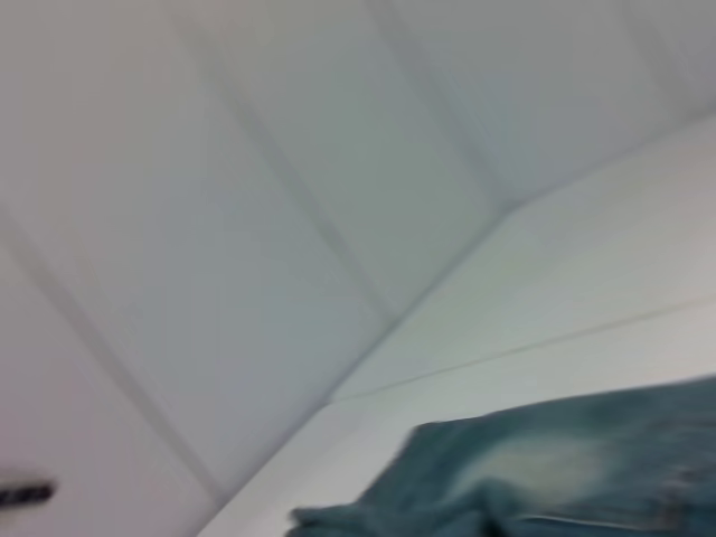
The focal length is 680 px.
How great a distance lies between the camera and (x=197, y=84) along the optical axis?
3.294ft

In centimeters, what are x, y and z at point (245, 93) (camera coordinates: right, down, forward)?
(-18.2, -27.1, 104.1)

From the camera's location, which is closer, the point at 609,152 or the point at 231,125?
the point at 231,125

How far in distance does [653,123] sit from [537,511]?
2.850 ft

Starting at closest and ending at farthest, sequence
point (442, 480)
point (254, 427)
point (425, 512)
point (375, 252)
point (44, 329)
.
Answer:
point (425, 512) → point (442, 480) → point (44, 329) → point (254, 427) → point (375, 252)

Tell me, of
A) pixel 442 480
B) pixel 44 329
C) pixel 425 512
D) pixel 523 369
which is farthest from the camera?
pixel 44 329

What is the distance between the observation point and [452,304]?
3.560 ft

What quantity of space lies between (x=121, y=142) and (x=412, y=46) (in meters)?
0.562

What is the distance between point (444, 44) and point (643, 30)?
0.357m

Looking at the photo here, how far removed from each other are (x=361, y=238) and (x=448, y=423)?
1.669 feet

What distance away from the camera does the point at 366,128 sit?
114.8 centimetres

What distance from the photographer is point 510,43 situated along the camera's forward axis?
116.6cm

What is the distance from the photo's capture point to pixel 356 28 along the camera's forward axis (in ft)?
3.817

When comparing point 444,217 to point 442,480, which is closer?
point 442,480

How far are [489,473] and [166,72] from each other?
2.441 ft

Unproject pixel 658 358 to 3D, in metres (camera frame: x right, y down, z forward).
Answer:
(0.226, 0.068, 0.526)

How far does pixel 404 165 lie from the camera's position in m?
1.179

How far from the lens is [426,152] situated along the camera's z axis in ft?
3.965

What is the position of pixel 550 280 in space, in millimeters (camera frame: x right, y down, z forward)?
(239, 13, 871)

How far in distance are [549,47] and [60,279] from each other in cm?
82.9

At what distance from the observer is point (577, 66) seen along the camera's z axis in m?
1.115

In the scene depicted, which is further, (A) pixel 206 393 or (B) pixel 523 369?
(A) pixel 206 393

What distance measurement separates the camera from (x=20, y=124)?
0.876m
